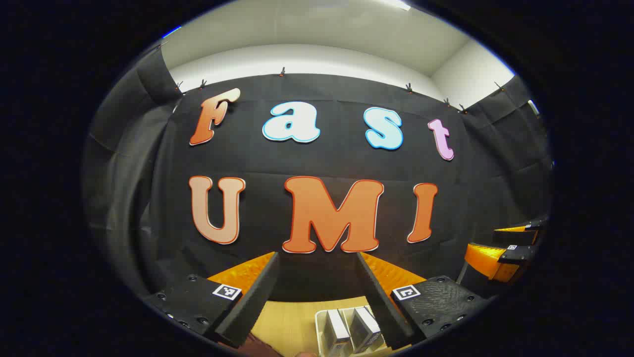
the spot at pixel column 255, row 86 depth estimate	0.587 m
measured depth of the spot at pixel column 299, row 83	0.601 m
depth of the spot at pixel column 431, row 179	0.603 m
